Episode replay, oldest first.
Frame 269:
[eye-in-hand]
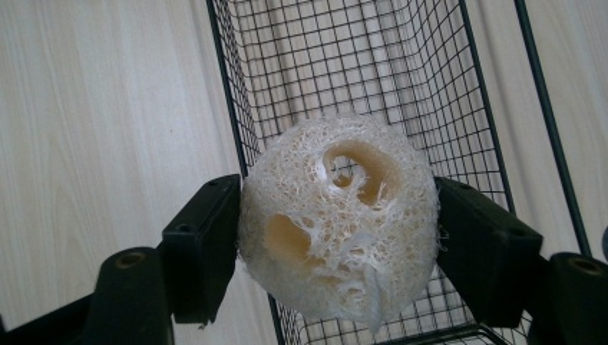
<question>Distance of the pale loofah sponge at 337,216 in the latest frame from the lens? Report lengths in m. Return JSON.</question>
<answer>{"result_m": 0.081}</answer>
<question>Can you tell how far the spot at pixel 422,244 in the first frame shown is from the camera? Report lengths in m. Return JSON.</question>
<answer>{"result_m": 0.083}</answer>
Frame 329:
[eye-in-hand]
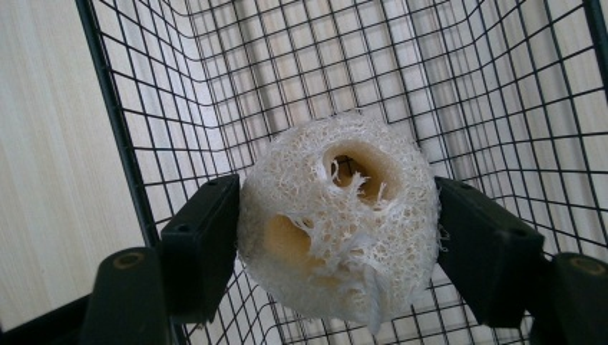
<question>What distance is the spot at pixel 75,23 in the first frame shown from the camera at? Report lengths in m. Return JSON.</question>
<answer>{"result_m": 0.268}</answer>
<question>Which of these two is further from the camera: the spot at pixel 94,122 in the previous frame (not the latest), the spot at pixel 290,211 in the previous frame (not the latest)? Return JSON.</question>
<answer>{"result": "spot at pixel 94,122 in the previous frame (not the latest)"}</answer>
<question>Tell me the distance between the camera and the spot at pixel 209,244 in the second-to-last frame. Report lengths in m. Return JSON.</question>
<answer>{"result_m": 0.071}</answer>
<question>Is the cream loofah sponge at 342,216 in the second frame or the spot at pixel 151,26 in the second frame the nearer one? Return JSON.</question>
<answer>{"result": "cream loofah sponge at 342,216 in the second frame"}</answer>
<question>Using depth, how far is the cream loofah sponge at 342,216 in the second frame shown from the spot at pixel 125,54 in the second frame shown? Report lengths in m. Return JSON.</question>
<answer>{"result_m": 0.174}</answer>
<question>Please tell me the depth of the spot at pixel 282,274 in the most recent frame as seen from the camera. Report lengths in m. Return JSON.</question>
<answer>{"result_m": 0.084}</answer>
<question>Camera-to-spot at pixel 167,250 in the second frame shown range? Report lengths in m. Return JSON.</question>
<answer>{"result_m": 0.066}</answer>
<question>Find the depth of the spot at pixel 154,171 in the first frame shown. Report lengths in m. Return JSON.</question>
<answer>{"result_m": 0.261}</answer>
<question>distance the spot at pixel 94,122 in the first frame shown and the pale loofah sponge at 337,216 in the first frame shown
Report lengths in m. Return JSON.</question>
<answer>{"result_m": 0.267}</answer>
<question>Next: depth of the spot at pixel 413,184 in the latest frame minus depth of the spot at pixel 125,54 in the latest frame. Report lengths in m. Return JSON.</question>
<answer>{"result_m": -0.098}</answer>
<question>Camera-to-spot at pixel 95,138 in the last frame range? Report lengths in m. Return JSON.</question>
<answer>{"result_m": 0.187}</answer>
